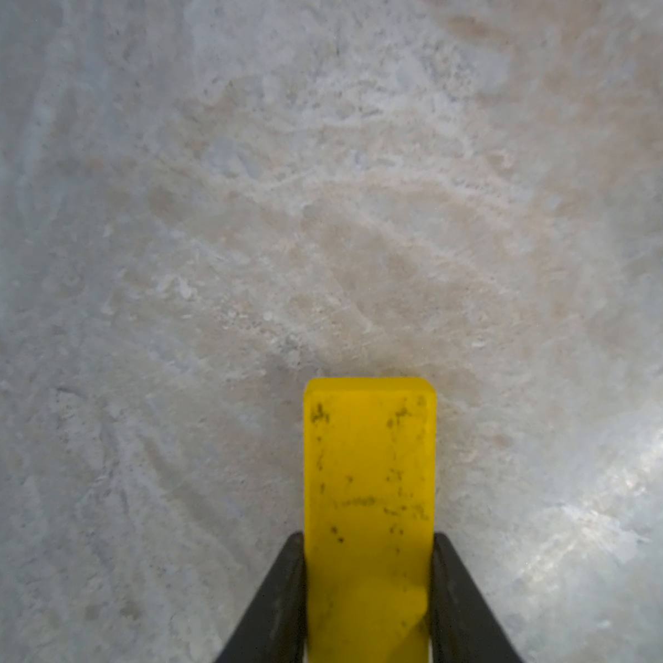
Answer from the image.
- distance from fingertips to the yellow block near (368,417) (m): 0.036
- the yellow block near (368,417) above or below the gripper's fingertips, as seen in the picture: above
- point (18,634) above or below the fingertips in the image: below
